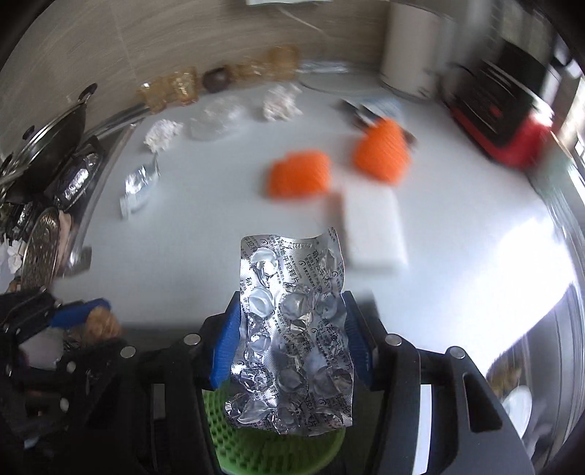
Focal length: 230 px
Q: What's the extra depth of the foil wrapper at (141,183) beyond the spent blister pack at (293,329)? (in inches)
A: 5.7
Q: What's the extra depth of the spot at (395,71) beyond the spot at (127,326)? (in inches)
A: 7.2
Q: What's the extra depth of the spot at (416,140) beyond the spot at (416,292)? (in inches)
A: 3.7
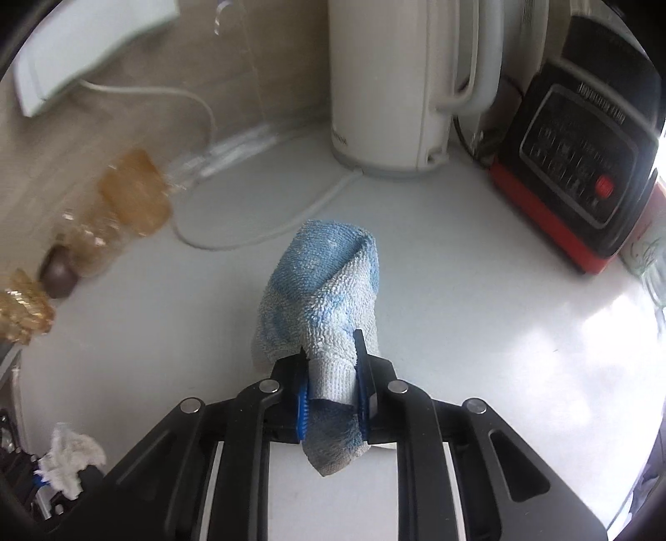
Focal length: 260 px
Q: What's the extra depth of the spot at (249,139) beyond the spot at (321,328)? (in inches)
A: 8.6
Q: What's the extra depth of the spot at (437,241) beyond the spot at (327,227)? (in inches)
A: 3.3
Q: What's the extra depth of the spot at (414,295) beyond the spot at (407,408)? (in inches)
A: 5.1
